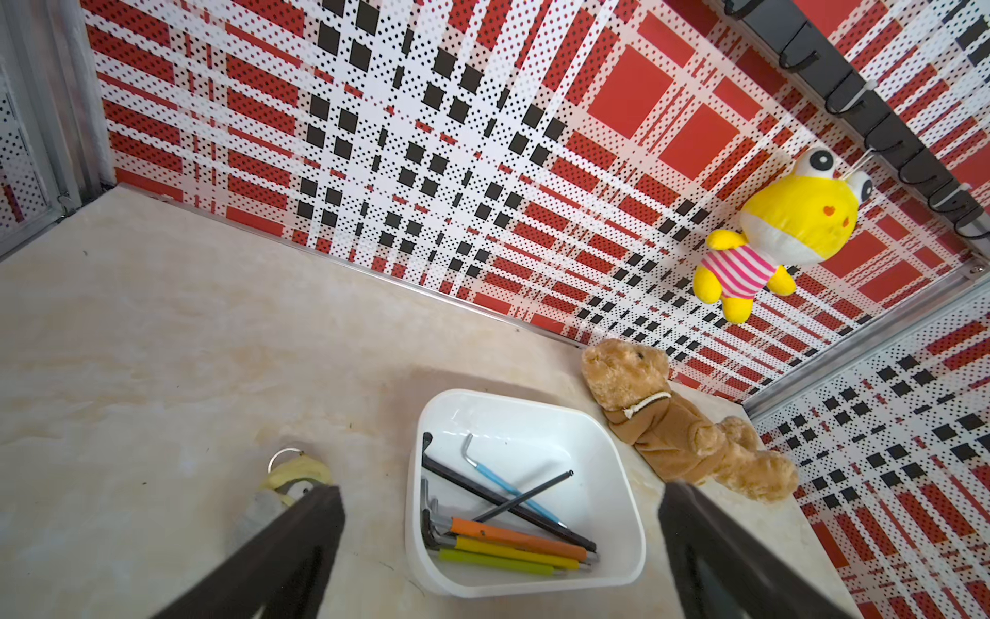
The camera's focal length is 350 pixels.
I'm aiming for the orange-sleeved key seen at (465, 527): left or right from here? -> I'd say left.
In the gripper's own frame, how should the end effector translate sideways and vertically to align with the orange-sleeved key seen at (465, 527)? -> It's 3.2 cm left and 24.0 cm down in the gripper's frame.
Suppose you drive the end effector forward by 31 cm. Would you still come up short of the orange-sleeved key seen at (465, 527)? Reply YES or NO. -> NO.
